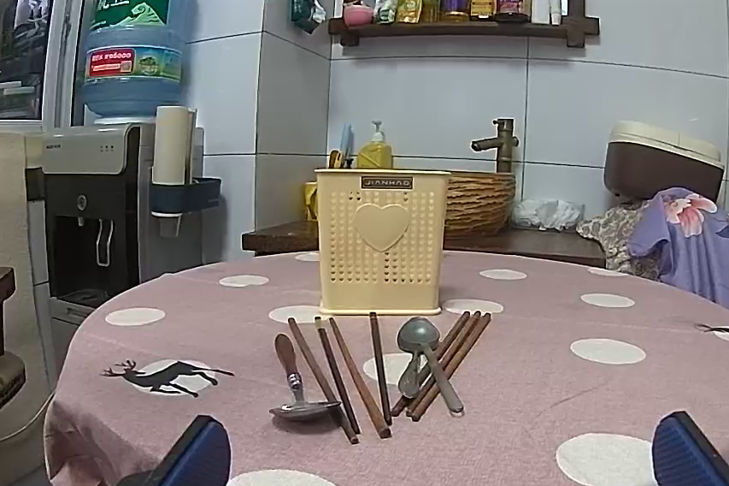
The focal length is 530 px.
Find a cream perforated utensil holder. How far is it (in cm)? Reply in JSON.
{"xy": [379, 219], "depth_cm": 54.8}
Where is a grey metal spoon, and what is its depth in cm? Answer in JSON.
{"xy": [417, 338], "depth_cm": 46.4}
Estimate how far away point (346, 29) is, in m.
1.406
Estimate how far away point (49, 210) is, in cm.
100.7
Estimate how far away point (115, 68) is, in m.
0.952
